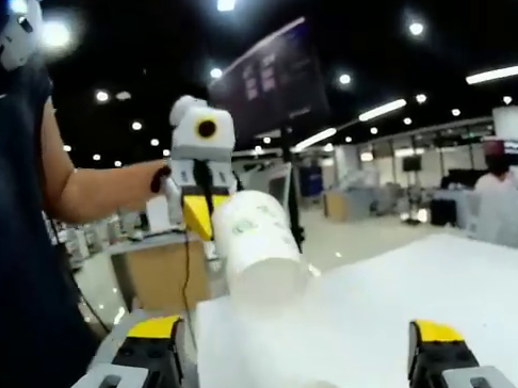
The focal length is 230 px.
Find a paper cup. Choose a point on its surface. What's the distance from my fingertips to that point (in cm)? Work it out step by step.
Where the fingertips would meet: pixel (311, 315), depth ≈ 12.8 cm
Paper cup: pixel (266, 272), depth ≈ 13.1 cm
Ahead = object depth - fingertip depth = 13.1 - 12.8 = 0.3 cm
Right of the fingertips ≈ -2.7 cm
Down from the fingertips ≈ -2.6 cm
Total distance = √(ahead² + right² + down²) = √(0.3² + (-2.7)² + (-2.6)²) = 3.8 cm
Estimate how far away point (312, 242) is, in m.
4.102
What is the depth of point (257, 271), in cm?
12.9
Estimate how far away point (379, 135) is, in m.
5.217
